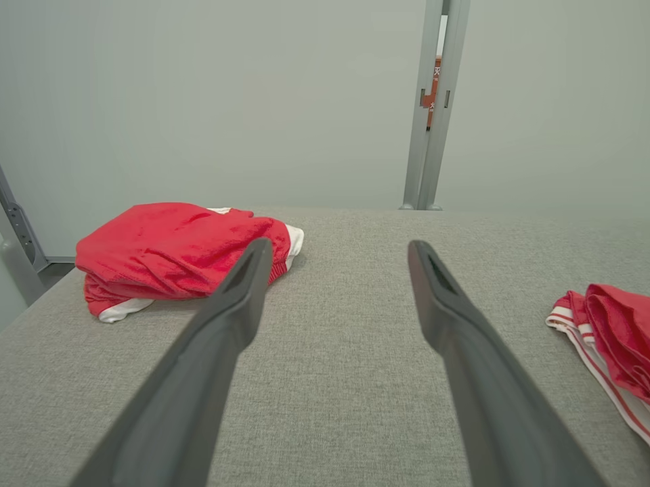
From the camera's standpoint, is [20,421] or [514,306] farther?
[514,306]

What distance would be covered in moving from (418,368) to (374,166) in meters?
0.583

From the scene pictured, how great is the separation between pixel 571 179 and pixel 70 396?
95.7 centimetres

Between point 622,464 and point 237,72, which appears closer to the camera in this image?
point 622,464

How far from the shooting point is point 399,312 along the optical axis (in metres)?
0.284

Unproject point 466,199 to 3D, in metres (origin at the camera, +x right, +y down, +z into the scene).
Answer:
(0.344, -0.108, 0.789)

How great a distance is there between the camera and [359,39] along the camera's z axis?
0.626m

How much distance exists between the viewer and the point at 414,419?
20.9cm

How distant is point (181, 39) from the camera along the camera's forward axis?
0.636 metres

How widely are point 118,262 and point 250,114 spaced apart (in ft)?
1.706

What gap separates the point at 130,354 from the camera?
10.11 inches

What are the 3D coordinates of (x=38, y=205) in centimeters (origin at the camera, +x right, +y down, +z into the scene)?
(-73.4, -9.8, 82.8)

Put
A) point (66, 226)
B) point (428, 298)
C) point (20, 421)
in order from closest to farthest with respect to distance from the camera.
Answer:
point (428, 298)
point (20, 421)
point (66, 226)

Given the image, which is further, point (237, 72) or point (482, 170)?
point (482, 170)

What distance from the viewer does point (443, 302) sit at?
3.20 inches

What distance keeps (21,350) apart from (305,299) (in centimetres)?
24.0

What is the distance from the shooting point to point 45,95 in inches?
27.22

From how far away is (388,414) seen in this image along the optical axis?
0.212 meters

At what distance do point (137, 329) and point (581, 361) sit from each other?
0.350m

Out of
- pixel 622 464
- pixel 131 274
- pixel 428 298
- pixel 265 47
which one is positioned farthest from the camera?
pixel 265 47

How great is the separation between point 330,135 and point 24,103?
2.245 ft

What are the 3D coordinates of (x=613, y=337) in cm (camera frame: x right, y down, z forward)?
(20.6, 6.7, 22.7)

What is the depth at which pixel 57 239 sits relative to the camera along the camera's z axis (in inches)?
34.60
